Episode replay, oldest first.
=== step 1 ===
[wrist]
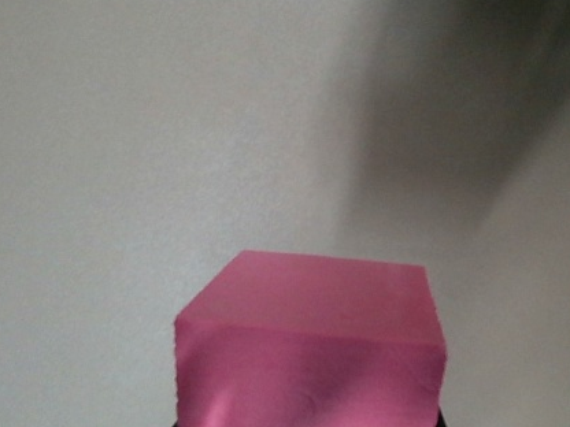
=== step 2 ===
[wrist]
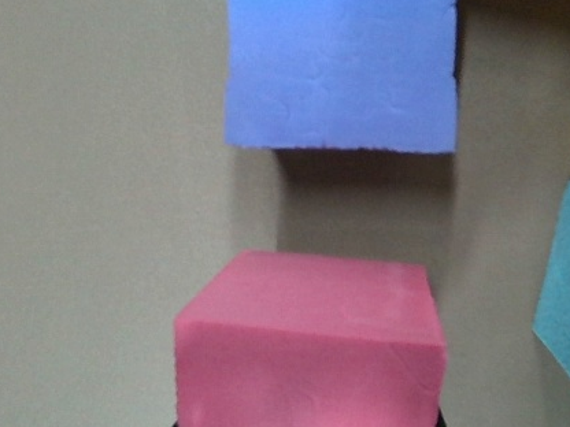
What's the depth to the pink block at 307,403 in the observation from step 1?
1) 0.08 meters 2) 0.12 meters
2)
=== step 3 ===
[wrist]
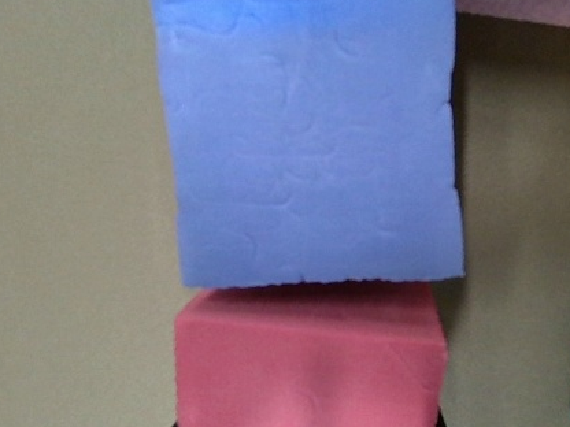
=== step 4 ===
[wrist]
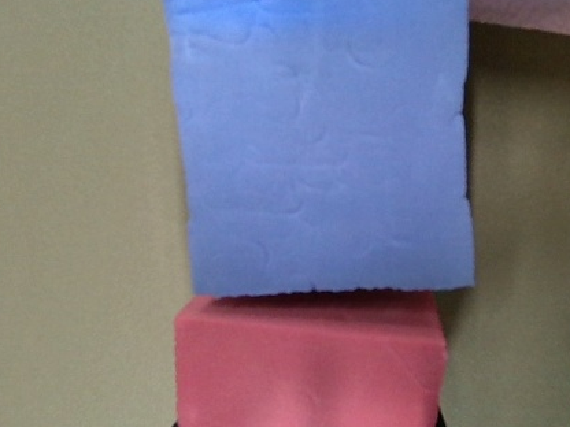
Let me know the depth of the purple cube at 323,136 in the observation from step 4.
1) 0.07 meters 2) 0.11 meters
2)
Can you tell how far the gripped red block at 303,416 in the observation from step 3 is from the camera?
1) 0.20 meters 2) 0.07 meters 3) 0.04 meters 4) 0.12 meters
4)
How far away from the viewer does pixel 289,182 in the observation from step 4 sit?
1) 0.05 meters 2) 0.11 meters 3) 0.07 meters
2)
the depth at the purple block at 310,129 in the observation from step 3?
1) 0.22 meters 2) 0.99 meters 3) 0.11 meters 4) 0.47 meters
3)
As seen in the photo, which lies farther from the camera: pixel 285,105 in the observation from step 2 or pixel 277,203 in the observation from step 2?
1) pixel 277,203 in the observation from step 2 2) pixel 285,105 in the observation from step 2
1)
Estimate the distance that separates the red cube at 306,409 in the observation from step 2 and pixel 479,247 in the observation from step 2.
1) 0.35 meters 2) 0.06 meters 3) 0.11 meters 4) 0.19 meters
3)
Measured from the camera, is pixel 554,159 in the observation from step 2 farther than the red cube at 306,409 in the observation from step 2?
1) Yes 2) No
1)
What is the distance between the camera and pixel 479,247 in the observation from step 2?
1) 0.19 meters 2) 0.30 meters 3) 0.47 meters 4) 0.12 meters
1)
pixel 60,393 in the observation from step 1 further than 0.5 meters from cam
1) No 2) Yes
1)
